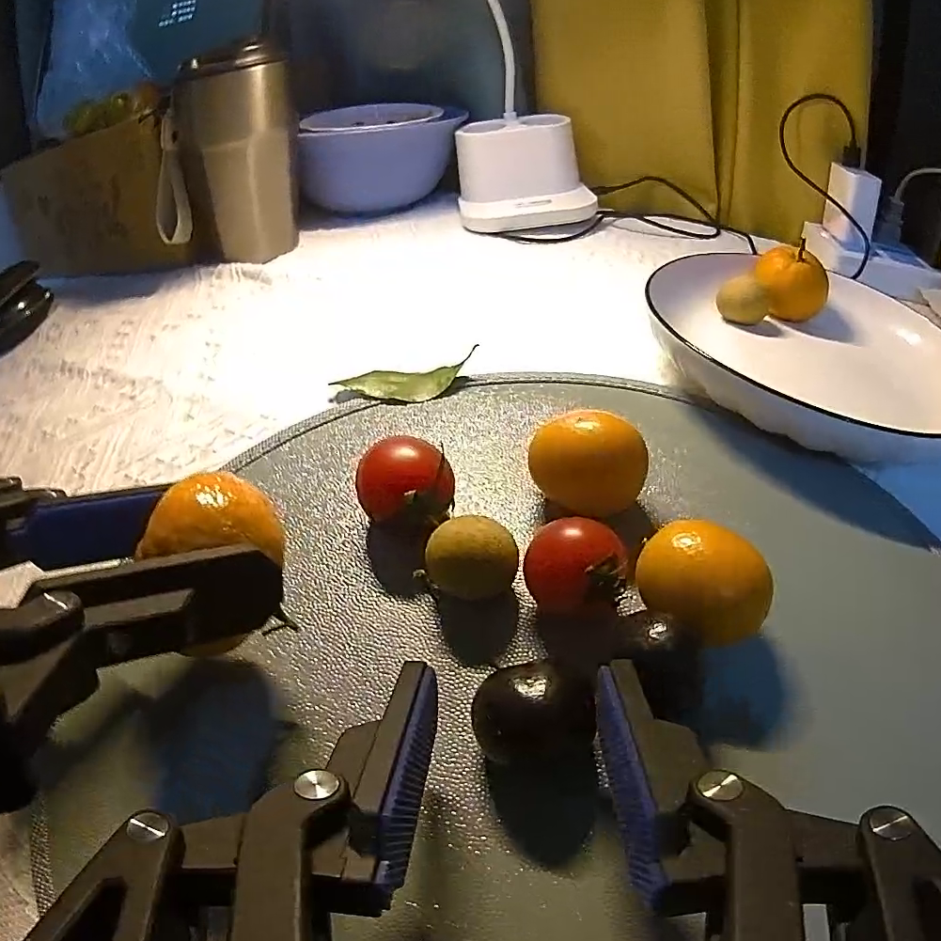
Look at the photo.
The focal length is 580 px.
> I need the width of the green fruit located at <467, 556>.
25 mm
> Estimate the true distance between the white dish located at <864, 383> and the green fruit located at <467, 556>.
215 mm
